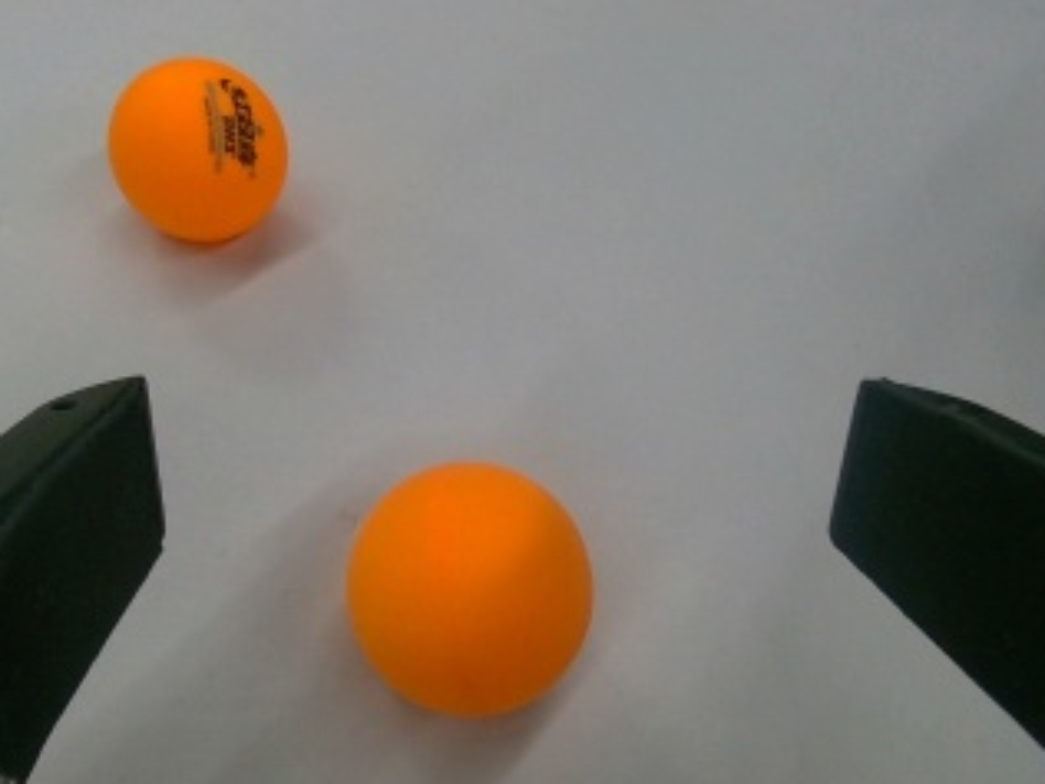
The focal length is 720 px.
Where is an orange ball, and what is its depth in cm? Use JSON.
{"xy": [471, 587], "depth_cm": 10.5}
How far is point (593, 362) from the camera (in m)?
0.173
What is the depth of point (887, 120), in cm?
24.2
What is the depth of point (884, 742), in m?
0.134
